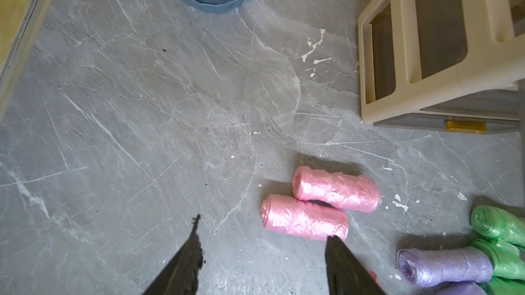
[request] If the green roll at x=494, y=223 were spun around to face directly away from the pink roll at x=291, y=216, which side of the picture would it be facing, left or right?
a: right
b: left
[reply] a: right
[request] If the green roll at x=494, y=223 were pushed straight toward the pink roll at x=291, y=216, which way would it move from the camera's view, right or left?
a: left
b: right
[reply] a: left
